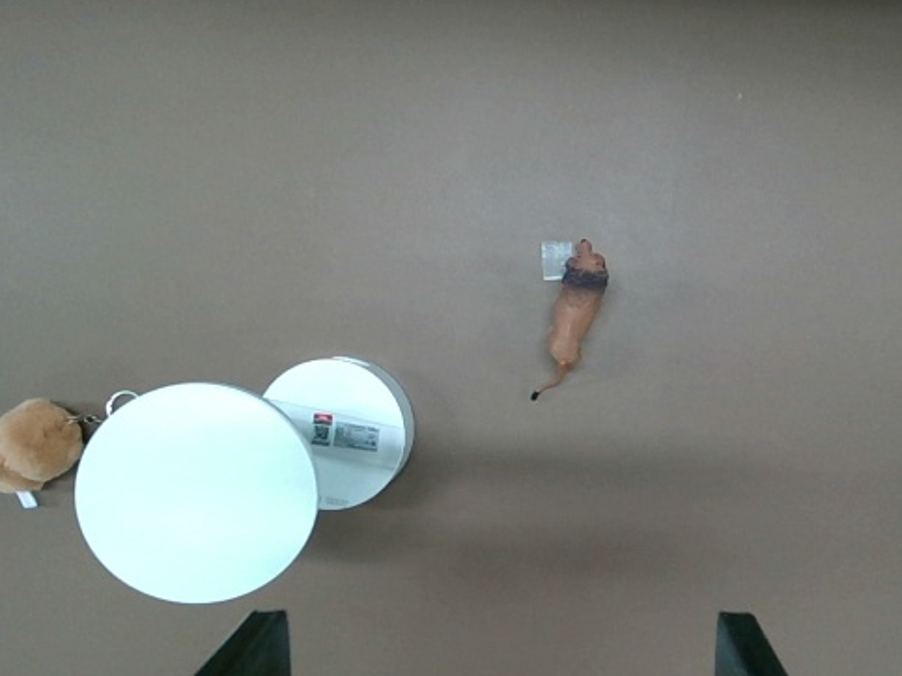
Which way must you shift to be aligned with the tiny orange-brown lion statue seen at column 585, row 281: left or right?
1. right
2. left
1
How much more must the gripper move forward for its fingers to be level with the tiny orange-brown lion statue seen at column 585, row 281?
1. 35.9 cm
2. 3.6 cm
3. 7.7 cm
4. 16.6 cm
1
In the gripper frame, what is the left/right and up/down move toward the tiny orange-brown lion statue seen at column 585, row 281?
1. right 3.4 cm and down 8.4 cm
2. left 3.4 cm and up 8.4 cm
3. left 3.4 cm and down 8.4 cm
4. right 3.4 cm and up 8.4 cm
4
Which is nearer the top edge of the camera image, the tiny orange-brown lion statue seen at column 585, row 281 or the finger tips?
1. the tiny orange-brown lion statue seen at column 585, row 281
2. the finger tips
1
